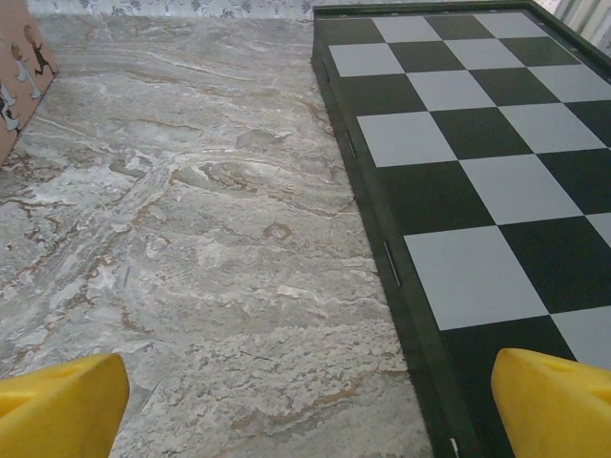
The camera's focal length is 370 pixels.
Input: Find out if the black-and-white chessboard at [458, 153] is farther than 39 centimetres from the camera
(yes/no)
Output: No
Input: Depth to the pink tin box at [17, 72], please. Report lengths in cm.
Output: 24.3 centimetres
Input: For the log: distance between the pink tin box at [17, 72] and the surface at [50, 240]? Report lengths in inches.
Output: 5.3 inches
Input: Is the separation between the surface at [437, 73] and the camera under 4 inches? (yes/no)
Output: No
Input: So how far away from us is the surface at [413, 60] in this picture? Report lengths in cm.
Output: 23.4 centimetres
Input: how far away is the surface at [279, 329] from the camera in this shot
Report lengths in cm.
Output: 16.4 centimetres
